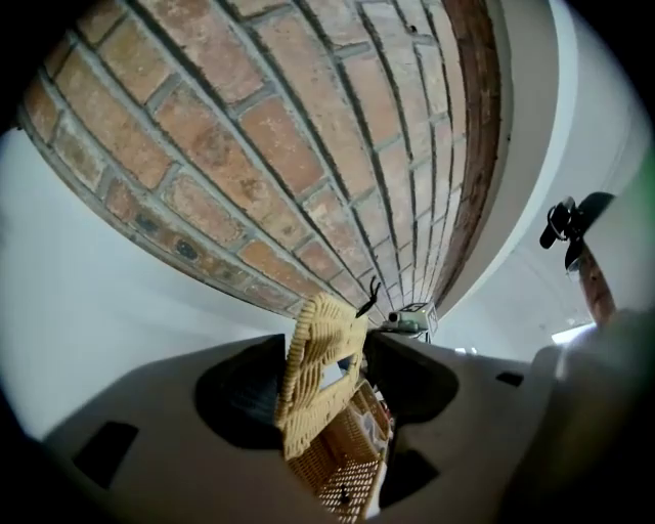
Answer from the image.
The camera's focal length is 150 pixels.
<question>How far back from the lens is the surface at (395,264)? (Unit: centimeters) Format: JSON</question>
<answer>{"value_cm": 39.3}</answer>
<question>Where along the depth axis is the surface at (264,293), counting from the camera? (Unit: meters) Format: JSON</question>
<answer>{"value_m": 0.272}</answer>
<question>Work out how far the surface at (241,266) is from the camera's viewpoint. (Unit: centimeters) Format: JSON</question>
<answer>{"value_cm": 21.3}</answer>
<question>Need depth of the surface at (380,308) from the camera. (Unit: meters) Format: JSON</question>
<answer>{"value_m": 0.604}</answer>
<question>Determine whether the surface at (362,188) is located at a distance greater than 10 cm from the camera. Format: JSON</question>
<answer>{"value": true}</answer>
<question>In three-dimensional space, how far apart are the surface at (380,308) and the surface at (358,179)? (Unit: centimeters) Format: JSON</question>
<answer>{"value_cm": 54.2}</answer>
